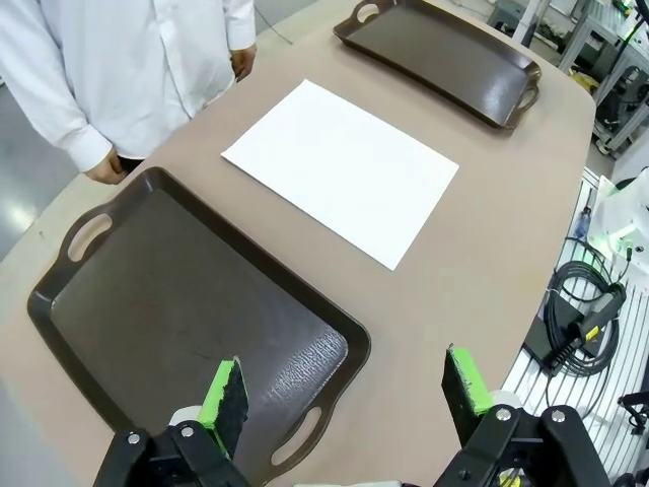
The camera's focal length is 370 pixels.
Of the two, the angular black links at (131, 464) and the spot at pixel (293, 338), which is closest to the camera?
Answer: the angular black links at (131, 464)
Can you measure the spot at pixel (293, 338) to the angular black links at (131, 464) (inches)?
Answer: around 13.6 in
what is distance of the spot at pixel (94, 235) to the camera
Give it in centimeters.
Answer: around 45.0 cm
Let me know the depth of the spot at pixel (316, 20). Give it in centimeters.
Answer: around 211.4 cm
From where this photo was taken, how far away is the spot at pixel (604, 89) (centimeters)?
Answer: around 143.3 cm
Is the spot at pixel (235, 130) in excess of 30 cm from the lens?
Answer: yes
